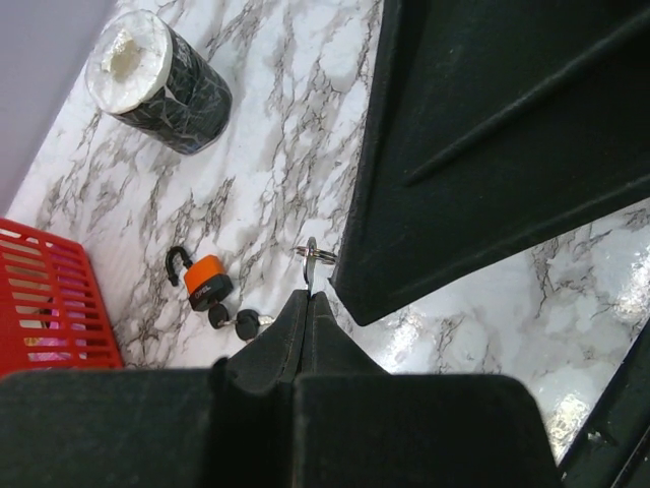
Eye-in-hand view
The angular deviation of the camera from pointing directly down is 24°.
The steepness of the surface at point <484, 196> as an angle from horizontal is 29°.
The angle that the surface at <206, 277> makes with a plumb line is 76°.
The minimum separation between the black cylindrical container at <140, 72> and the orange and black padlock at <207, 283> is 11 centimetres.
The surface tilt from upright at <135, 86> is 84°.
